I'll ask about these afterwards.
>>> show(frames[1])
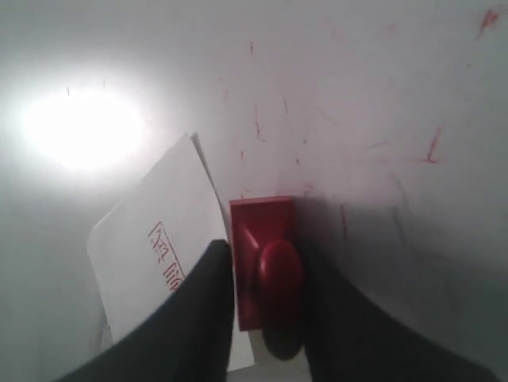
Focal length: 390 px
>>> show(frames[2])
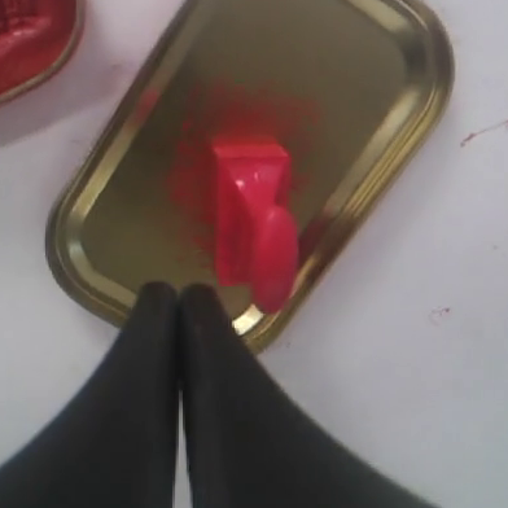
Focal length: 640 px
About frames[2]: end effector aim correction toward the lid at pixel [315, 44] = Right 0.044 meters, up 0.045 meters.
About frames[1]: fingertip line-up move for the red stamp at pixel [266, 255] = Right 0.002 meters, up 0.020 meters.
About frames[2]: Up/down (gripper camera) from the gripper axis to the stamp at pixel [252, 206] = Up.
